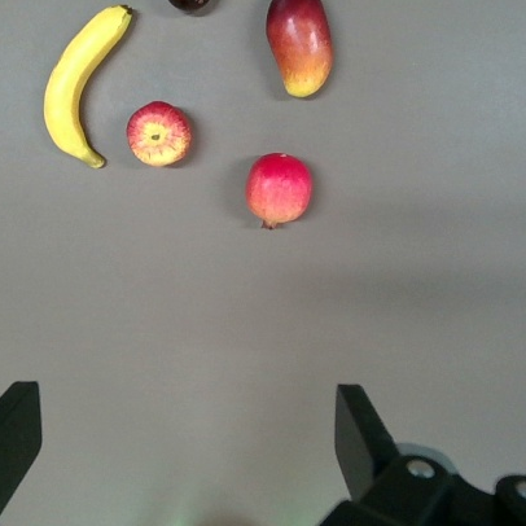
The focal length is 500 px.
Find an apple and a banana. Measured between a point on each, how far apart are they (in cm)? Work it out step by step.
Apple: pixel (158, 130), depth: about 55.5 cm
Banana: pixel (83, 53), depth: about 57.1 cm
Difference across the image: about 12.6 cm
Depth difference = 57.1 - 55.5 = 1.6 cm
Distance = sqrt(difference across the image^2 + depth difference^2) = sqrt(12.6^2 + 1.6^2) = 12.7 cm
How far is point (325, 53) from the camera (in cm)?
54.3
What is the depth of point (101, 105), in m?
0.616
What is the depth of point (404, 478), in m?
0.102
